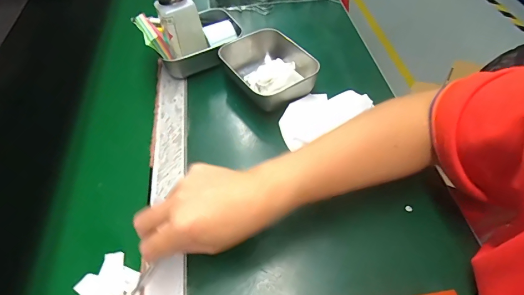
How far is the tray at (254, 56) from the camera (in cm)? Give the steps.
Edge pixels: (242, 36), (303, 96)
Actual span ≈ 12.4 cm
Apparent span = √((303 − 242)² + (96 − 36)²) = 86 px
Focal length ≈ 340 px
Distance from the camera = focal length × actual span ÷ apparent span = 340 × 12.4 ÷ 86 = 49.0 cm
